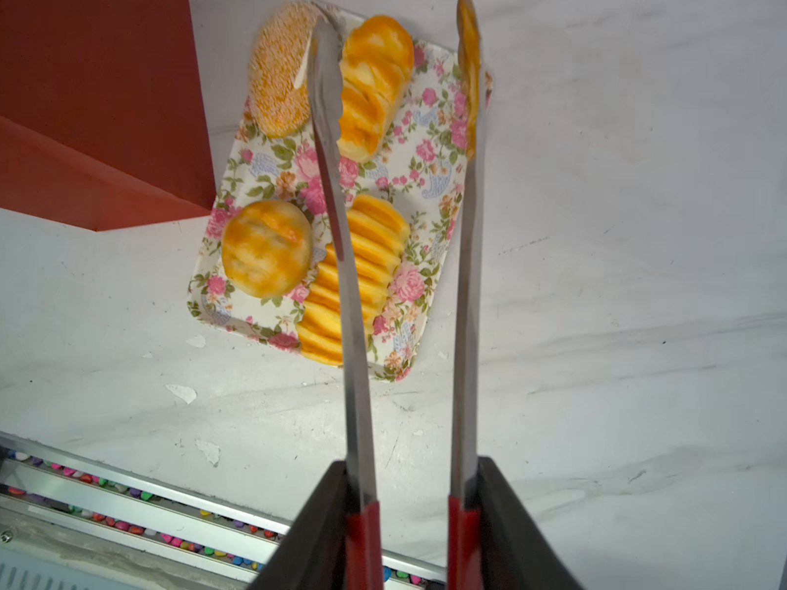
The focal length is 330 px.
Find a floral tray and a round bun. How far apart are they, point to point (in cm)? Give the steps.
Floral tray: at (412, 173), depth ≈ 32.4 cm
Round bun: at (265, 242), depth ≈ 27.0 cm
Difference in the image plane ≈ 14.0 cm
Depth difference = 32.4 − 27.0 = 5.4 cm
Total distance = √(difference in the image plane² + depth difference²) = √(14.0² + 5.4²) = 15.0 cm
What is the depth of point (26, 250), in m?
0.31
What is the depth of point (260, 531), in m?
0.32
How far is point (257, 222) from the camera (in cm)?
27.5
